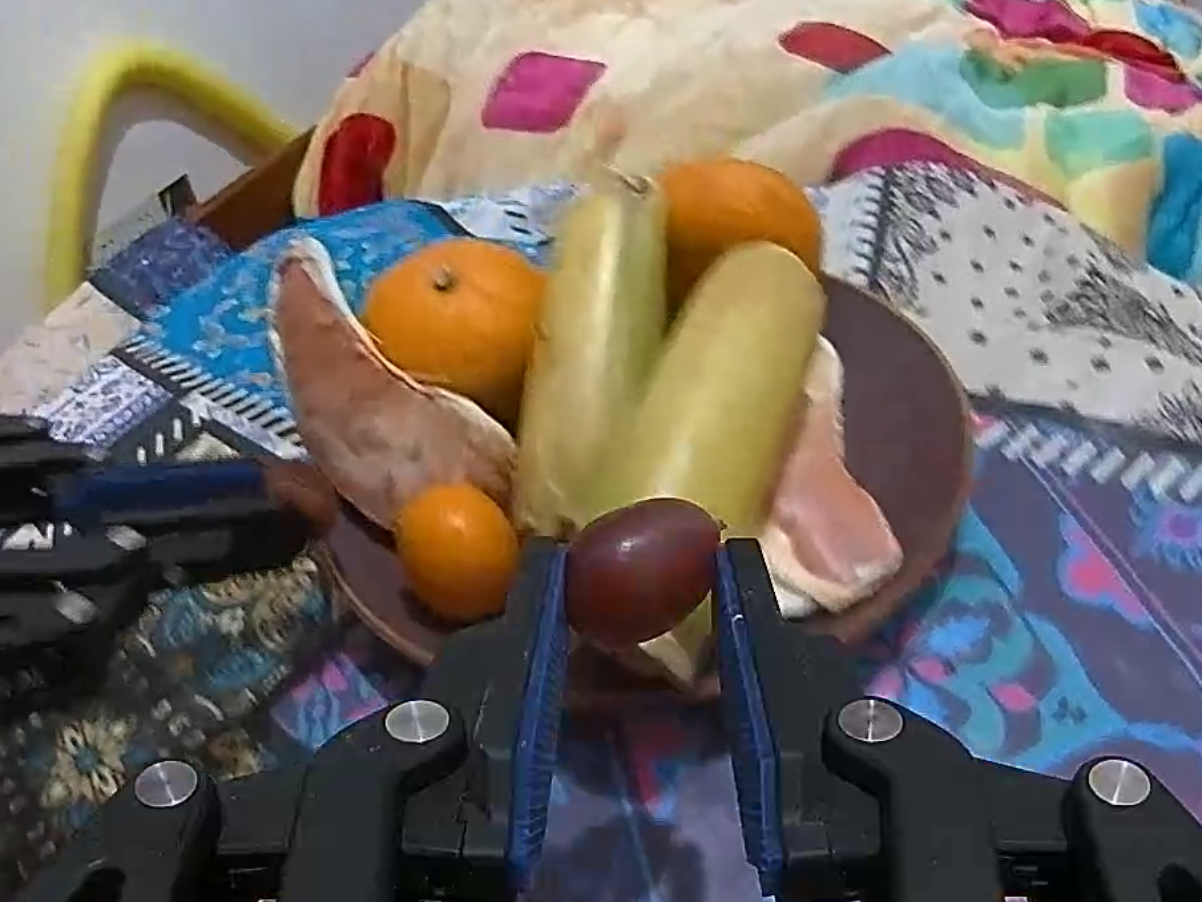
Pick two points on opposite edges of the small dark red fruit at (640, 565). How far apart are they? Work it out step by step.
Real size ≈ 1.9 cm
Opposite edges: (613, 511), (671, 627)
Size in the image = √((671 - 613)² + (627 - 511)²) = 130 px
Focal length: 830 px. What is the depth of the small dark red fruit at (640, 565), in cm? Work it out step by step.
Depth = focal length · real size / size in the image = 830 · 1.9 / 130 = 12.1 cm
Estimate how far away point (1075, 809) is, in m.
0.06
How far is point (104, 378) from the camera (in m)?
0.33
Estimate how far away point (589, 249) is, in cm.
22.8
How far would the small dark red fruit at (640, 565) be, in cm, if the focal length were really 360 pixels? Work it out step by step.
Depth = focal length · real size / size in the image = 360 · 1.9 / 130 = 5.3 cm
